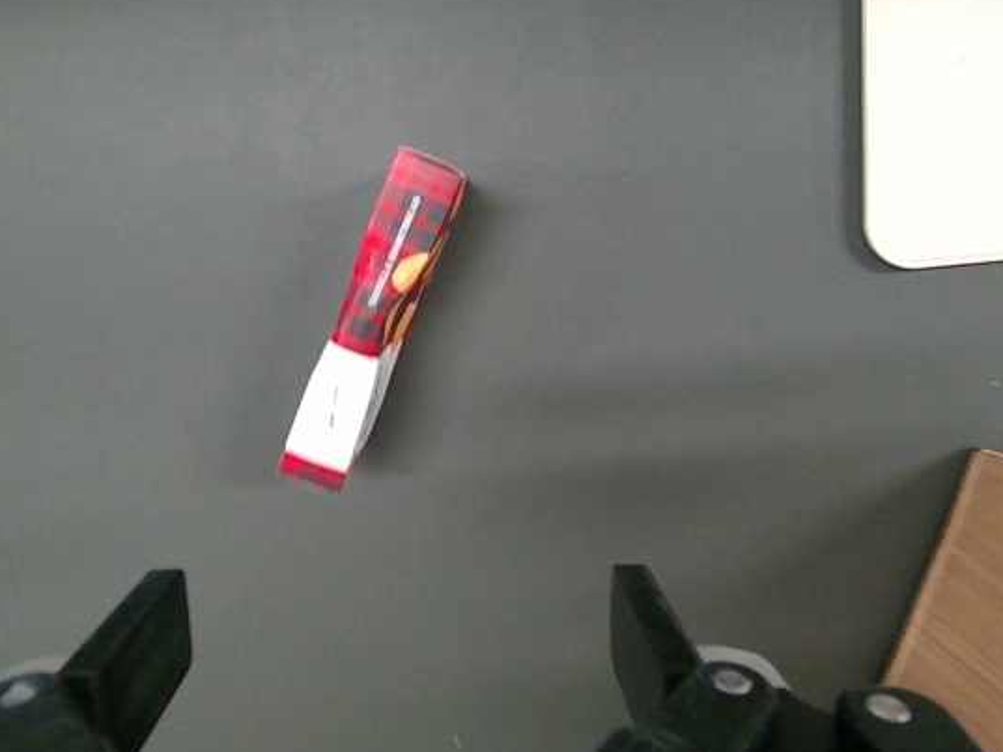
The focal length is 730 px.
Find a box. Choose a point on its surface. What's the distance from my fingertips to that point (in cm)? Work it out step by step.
Where the fingertips would meet: at (394, 572), depth ≈ 16.3 cm
Box: at (372, 318), depth ≈ 41.5 cm
Forward = object depth − fingertip depth = 41.5 − 16.3 = 25.2 cm
Right of the fingertips ≈ -3.1 cm
Down from the fingertips ≈ -6.5 cm
Distance = √(forward² + right² + down²) = √(25.2² + (-3.1)² + (-6.5)²) = 26.2 cm
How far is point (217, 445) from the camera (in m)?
0.545
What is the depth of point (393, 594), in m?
0.560
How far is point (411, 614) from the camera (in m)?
0.562
